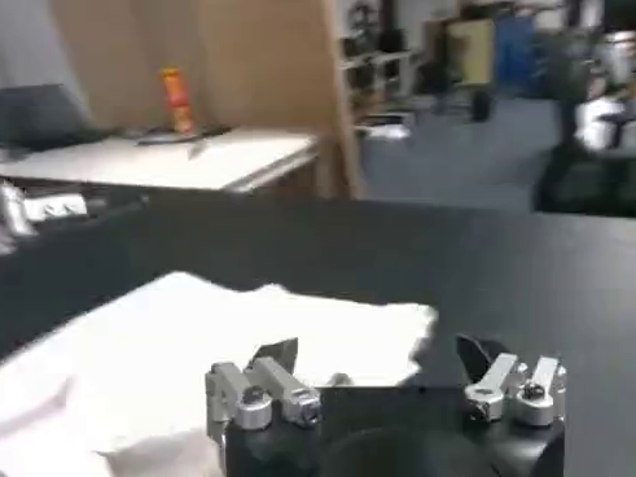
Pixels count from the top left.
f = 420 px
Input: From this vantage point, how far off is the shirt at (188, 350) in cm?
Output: 36.4 centimetres from the camera.
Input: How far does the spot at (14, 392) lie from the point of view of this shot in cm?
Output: About 33.9 centimetres from the camera.
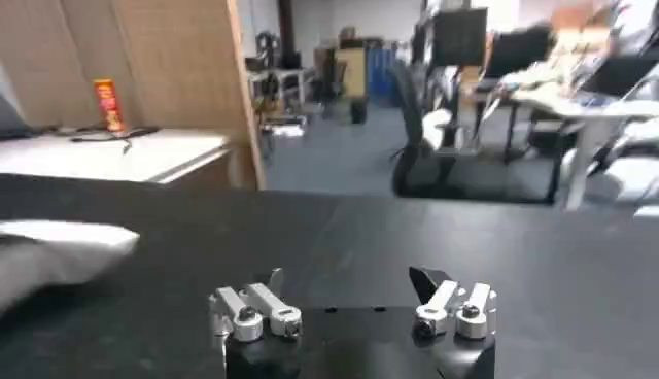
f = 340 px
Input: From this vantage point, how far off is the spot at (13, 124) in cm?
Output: 153.8 centimetres from the camera.
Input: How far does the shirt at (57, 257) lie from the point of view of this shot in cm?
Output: About 36.0 centimetres from the camera.
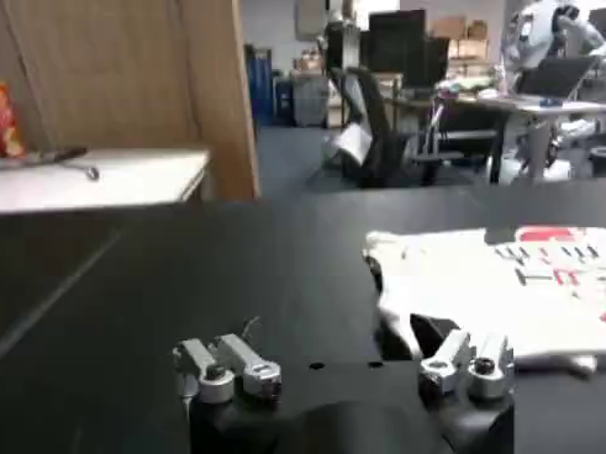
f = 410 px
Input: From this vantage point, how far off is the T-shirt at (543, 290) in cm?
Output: 37.0 centimetres from the camera.
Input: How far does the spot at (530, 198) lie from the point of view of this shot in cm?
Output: About 64.0 centimetres from the camera.
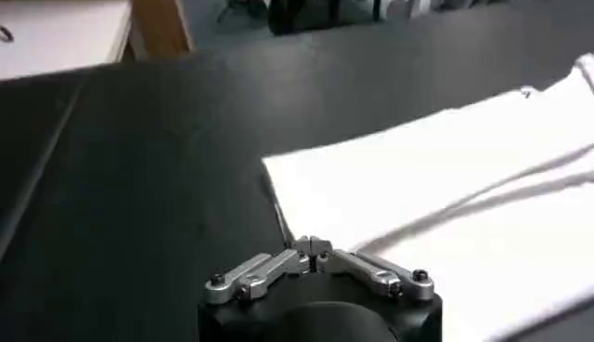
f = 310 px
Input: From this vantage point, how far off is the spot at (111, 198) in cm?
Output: 30.9 centimetres from the camera.
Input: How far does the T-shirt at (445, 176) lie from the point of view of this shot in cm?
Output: About 27.9 centimetres from the camera.
